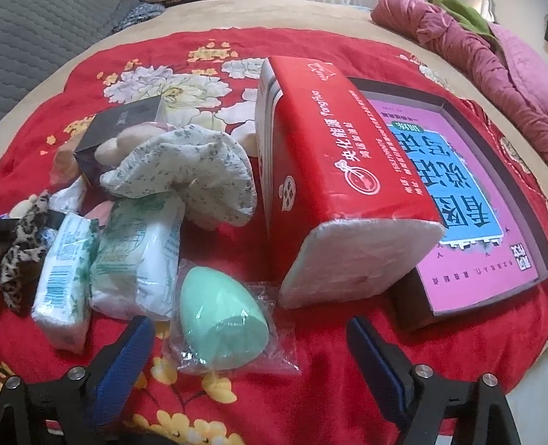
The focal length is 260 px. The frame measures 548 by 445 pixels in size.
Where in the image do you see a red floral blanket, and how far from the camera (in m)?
[342,379], 0.128 m

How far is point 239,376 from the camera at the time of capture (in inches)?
4.76

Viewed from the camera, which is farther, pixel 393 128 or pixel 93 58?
pixel 93 58

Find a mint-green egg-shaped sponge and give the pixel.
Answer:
(220, 324)

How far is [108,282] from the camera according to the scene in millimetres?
119

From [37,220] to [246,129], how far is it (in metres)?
0.210

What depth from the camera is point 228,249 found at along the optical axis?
0.562ft

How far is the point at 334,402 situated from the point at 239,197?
0.131m

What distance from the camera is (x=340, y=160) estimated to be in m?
0.109

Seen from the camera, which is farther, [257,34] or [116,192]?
[257,34]

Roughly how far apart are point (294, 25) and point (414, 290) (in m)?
0.803

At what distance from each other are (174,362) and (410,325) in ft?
0.479

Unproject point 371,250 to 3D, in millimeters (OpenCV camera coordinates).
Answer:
(42, 12, 107)

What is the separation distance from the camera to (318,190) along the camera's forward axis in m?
0.100

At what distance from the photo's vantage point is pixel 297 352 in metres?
0.134

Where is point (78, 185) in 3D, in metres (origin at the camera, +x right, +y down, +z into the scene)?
(-0.182, -0.039, 0.191)

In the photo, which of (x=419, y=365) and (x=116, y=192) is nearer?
(x=419, y=365)

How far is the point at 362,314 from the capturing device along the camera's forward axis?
15.1 cm

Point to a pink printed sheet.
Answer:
[480,211]

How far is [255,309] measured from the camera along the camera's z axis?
115 millimetres

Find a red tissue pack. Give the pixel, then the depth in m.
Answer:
(333, 186), 0.100 m
